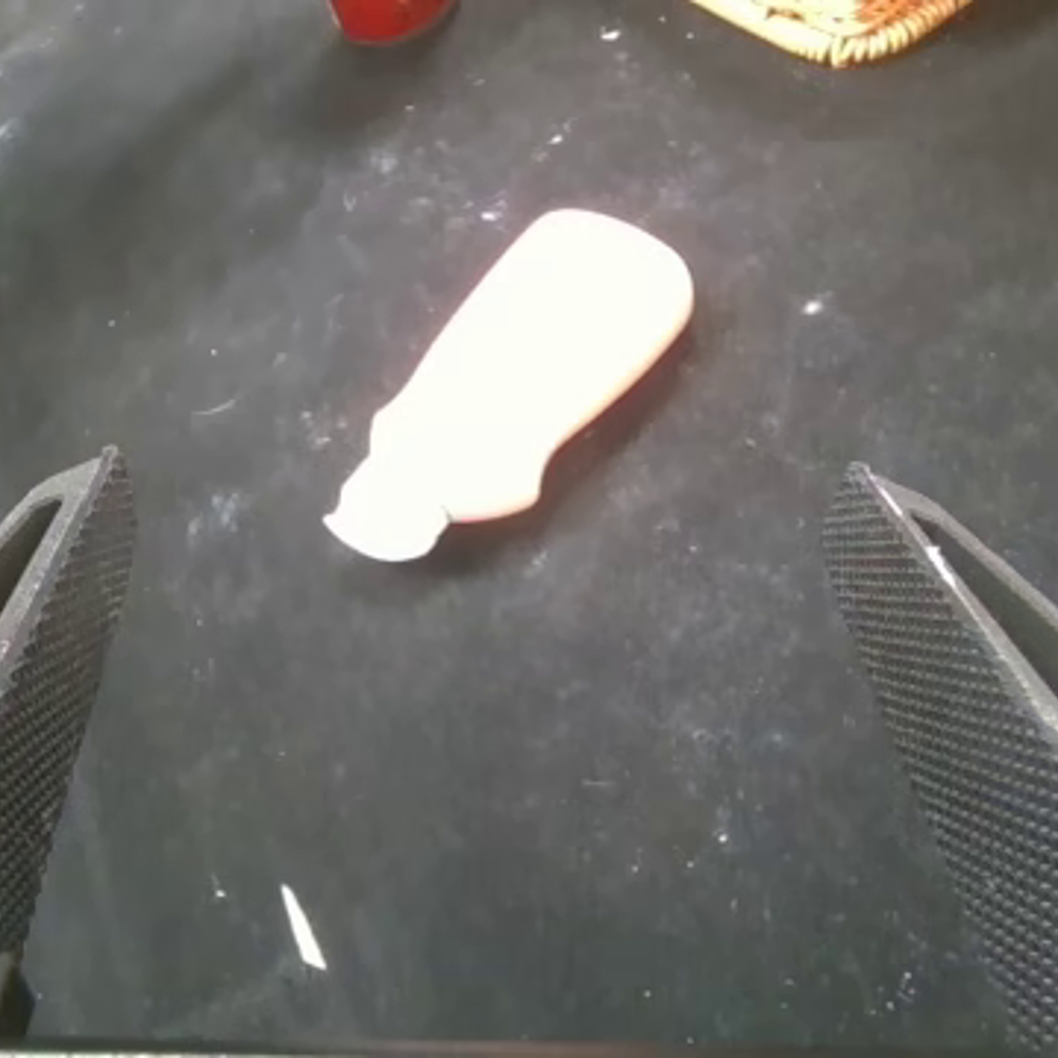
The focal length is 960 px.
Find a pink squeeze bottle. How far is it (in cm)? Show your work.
Position in the image: (533, 368)
Edges: (365, 554), (645, 233)
Span in pixels = √((645 - 365)² + (554 - 233)²) = 426 px
True span ≈ 11.9 cm
Distance = focal length × true span / span in pixels = 960 × 11.9 / 426 = 26.8 cm
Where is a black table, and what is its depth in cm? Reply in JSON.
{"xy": [66, 324], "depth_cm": 38.2}
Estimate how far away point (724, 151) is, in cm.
30.6
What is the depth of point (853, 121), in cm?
29.3
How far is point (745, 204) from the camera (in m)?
0.292
